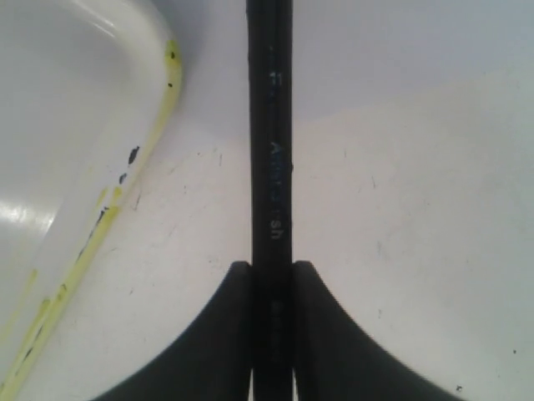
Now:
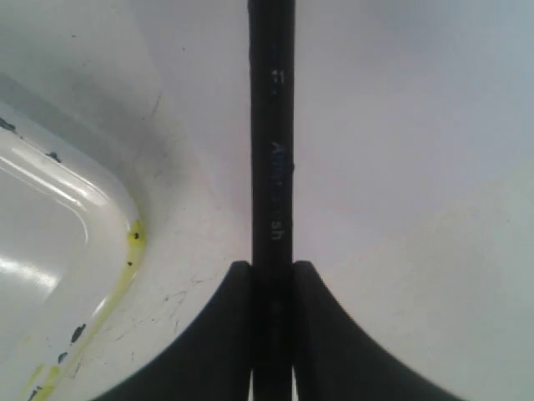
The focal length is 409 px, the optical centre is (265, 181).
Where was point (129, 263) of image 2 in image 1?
[170, 85]
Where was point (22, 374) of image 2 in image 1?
[90, 200]
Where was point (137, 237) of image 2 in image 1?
[173, 57]
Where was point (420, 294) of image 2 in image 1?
[460, 123]
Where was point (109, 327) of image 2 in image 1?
[161, 160]
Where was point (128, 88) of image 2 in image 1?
out of view
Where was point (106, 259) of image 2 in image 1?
[148, 84]
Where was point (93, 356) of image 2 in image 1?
[150, 188]
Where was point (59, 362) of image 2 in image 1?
[120, 182]
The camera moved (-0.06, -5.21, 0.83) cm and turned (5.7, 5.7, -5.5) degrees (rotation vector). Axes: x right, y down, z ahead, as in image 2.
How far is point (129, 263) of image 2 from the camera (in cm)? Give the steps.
Match in image 1: (170, 85)
Lens distortion: small
Without the rotation = (170, 85) rotated by (-5.7, -5.7, 5.5) degrees = (136, 114)
Parallax in y = 114 - 263 = -149 px
Pixels from centre = 114 - 181 = -67 px
Depth = (focal length * move down - pixels from centre * move ahead) / parallax = (409 * (-5.21) - (-67) * 0.83) / (-149) = (-2130.89 - (-55.61)) / (-149) = -2075.28 / (-149) = 13.9 cm
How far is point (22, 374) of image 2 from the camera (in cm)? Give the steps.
Match in image 1: (90, 200)
Lens distortion: small
Without the rotation = (90, 200) rotated by (-5.7, -5.7, 5.5) degrees = (35, 223)
Parallax in y = 223 - 374 = -151 px
Pixels from centre = 223 - 181 = 42 px
Depth = (focal length * move down - pixels from centre * move ahead) / parallax = (409 * (-5.21) - 42 * 0.83) / (-151) = (-2130.89 - 34.86) / (-151) = -2165.75 / (-151) = 14.3 cm
